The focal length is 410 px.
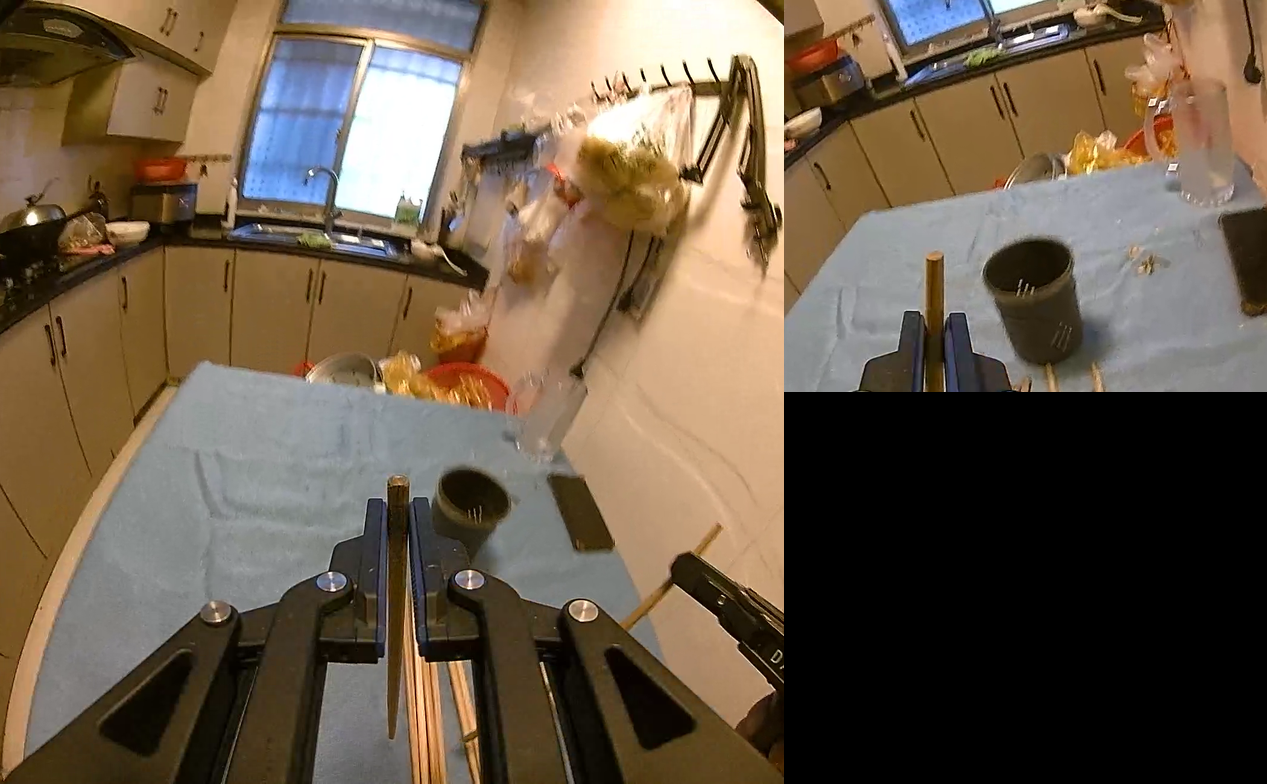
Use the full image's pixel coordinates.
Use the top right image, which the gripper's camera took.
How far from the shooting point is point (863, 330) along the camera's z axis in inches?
18.03

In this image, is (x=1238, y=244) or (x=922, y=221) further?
(x=922, y=221)

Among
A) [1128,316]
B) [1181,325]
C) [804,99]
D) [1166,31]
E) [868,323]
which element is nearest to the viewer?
[1181,325]

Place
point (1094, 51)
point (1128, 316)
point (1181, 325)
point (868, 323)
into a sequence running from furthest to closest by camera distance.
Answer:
point (1094, 51) → point (868, 323) → point (1128, 316) → point (1181, 325)

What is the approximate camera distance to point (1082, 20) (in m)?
1.450

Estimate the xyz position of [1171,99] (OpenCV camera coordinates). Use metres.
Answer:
(0.186, -0.119, 0.472)

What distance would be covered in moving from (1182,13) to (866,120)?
133.9cm

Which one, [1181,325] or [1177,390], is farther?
[1181,325]

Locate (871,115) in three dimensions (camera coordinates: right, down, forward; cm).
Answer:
(-65.9, -36.0, 165.0)

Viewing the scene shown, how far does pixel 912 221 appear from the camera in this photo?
2.218ft

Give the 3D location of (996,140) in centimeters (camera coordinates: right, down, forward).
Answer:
(-11.7, -22.8, 165.6)

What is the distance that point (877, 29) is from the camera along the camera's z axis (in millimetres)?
1963

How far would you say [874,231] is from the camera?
2.256ft

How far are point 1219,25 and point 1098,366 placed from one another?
77.2cm

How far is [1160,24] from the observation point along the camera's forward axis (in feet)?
4.358

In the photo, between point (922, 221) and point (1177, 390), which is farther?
point (922, 221)

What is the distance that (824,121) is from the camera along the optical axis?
1568 millimetres

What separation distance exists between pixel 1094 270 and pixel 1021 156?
4.099 ft

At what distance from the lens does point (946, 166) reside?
1745mm

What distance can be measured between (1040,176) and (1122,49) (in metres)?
0.671

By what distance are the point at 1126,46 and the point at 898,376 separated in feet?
4.888

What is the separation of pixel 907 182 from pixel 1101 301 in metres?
1.544

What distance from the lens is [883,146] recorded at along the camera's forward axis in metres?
1.727
